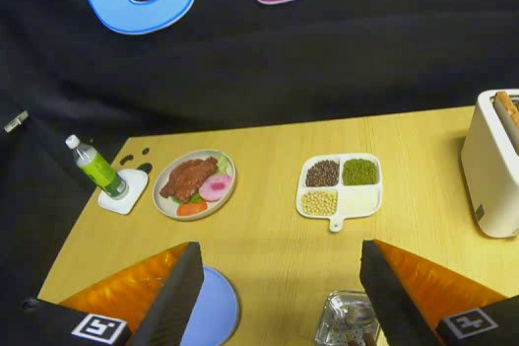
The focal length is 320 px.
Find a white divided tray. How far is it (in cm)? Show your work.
Position in the image: (356, 197)
Edge pixels: (296, 192), (381, 192)
Size in the image = 381 - 296 = 85 px
Actual size ~ 16.5 cm
Distance = focal length * actual size / size in the image = 320 * 16.5 / 85 = 62.1 cm
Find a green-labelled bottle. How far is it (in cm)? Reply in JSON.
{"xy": [90, 160], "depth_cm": 67.8}
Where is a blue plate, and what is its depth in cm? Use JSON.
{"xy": [212, 320], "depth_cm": 42.9}
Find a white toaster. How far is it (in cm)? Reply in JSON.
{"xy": [518, 187], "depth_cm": 32.4}
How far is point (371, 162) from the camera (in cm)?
64.4
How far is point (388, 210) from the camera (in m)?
0.55
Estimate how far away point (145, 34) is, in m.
0.76
